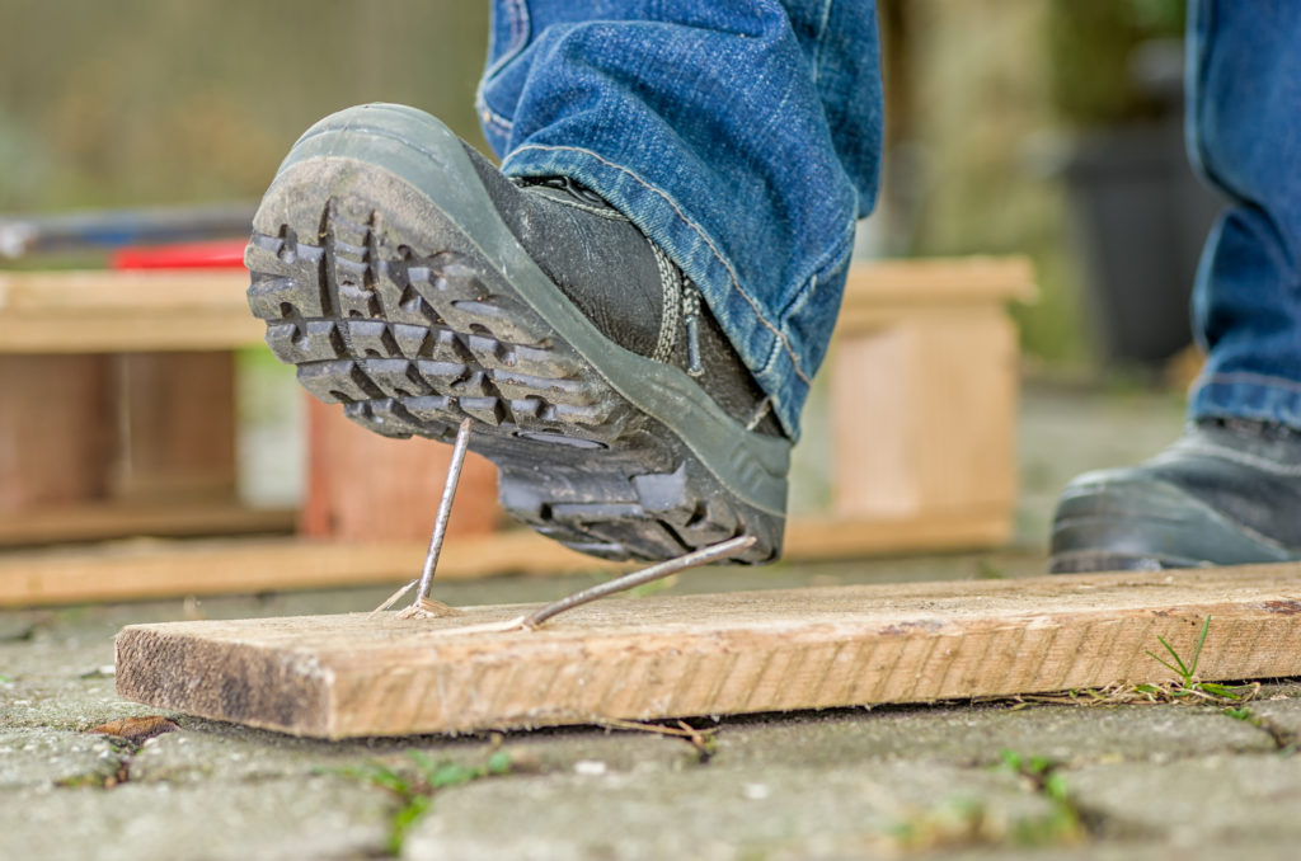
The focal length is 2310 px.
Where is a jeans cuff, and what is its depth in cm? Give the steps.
Location: (690, 259)
Edge pixels: (526, 145), (807, 386)
Span in pixels = √((807 - 526)² + (386 - 145)²) = 370 px
Actual span ≈ 15.5 cm
Depth = focal length × actual span / span in pixels = 2310 × 15.5 / 370 = 96.8 cm
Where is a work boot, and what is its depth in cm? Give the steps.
Location: (513, 338)
Edge pixels: (276, 174), (783, 522)
Span in pixels = √((783 - 276)² + (522 - 174)²) = 615 px
Actual span ≈ 24.2 cm
Depth = focal length × actual span / span in pixels = 2310 × 24.2 / 615 = 90.9 cm
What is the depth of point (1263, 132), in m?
1.143
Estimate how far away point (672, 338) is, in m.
0.961
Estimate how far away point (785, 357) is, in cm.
101.3
